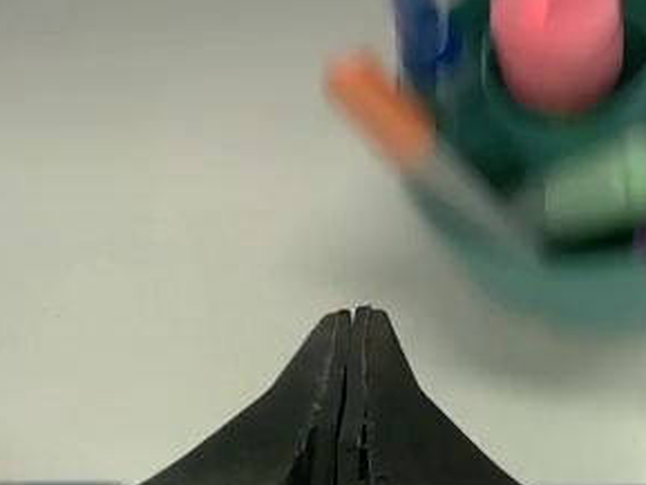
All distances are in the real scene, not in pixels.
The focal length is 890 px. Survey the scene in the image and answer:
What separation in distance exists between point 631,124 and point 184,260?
0.848 feet

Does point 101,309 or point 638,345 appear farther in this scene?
point 101,309

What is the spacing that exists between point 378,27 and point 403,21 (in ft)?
0.666

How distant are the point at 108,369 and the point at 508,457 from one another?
0.209m

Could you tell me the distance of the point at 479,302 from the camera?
0.405 meters

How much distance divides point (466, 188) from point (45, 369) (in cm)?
26.3

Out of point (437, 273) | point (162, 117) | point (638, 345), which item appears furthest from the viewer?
point (162, 117)

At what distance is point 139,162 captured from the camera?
51.5 cm

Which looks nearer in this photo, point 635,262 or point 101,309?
point 635,262

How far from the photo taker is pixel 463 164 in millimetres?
320

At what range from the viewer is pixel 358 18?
504 mm

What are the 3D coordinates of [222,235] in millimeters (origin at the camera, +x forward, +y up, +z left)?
(472, 4, 52)

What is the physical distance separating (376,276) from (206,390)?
99 mm

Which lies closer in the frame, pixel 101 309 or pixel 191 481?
pixel 191 481

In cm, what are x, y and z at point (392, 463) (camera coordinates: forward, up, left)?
(8.4, -2.1, -0.7)

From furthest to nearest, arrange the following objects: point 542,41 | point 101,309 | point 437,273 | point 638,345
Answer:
point 101,309 > point 437,273 > point 638,345 > point 542,41

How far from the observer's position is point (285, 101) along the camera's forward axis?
0.497m

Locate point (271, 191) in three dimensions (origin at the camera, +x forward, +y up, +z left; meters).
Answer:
(0.473, 0.028, 0.026)

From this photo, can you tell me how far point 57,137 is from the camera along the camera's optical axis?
1.793 ft

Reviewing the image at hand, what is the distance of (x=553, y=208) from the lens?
1.004ft

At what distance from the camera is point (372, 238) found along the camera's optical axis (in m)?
0.439

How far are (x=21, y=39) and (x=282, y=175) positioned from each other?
24.0 cm

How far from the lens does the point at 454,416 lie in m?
0.387
